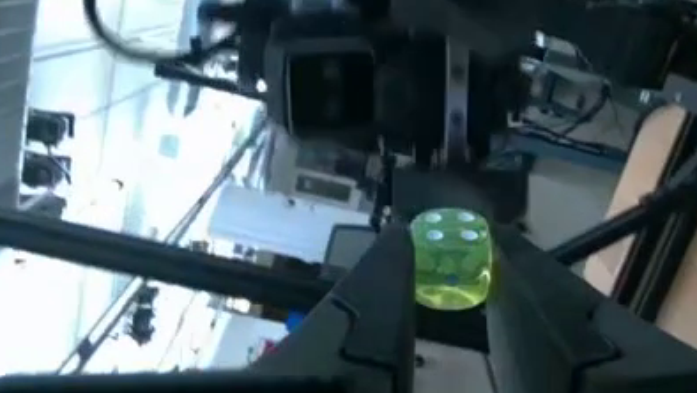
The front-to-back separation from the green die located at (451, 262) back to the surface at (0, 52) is 8.2 feet.
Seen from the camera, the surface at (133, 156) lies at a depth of 13.9 feet.
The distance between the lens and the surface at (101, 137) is 12.9 feet.
